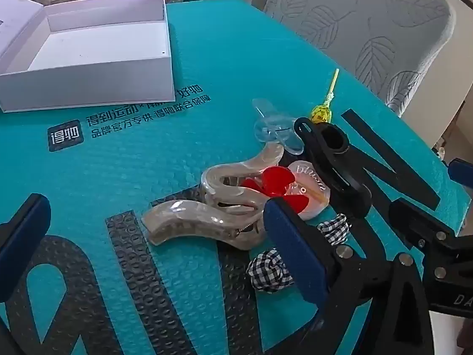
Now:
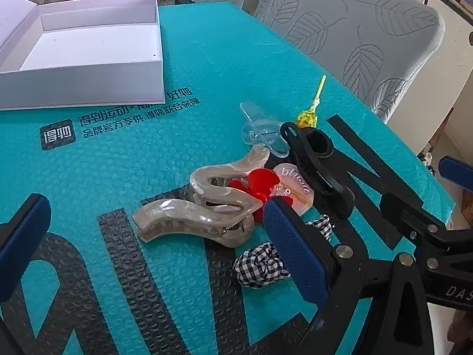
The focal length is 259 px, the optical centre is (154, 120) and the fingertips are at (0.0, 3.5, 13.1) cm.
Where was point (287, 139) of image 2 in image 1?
[302, 135]
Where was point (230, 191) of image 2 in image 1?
[243, 191]
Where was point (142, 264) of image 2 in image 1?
[152, 268]
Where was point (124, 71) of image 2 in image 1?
[132, 69]
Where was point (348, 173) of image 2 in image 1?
[364, 170]
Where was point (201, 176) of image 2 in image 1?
[213, 175]
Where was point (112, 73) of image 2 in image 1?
[120, 72]
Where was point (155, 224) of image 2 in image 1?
[165, 226]
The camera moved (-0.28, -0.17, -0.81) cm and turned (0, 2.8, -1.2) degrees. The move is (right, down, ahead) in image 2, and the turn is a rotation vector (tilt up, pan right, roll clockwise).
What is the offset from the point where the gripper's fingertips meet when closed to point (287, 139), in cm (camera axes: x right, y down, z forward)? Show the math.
In image 1: (302, 135)
Lens distortion: too large to triangulate
Depth ≈ 23.0 cm
Right of the camera ≈ 13.1 cm
Down from the camera ≈ 1.8 cm
Offset = (right, down, depth) − fingertips = (13.1, 1.8, 23.0) − (0.0, 3.5, 13.1) = (13.1, -1.7, 9.9) cm
If I closed now, would that point be between the fingertips? no
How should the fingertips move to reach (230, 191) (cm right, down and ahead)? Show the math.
In image 1: (243, 191)
Lens distortion: small
Corrected for the turn = (243, 191) rotated by (0, -2.8, 1.2) degrees = (228, 192)
Shift in x = 228 − 230 = -2 px, too small to triangulate
Depth ≈ 17.7 cm
Right of the camera ≈ 5.5 cm
Down from the camera ≈ 5.1 cm
Offset = (right, down, depth) − fingertips = (5.5, 5.1, 17.7) − (0.0, 3.5, 13.1) = (5.5, 1.6, 4.6) cm
If I closed now, would that point be between the fingertips? no
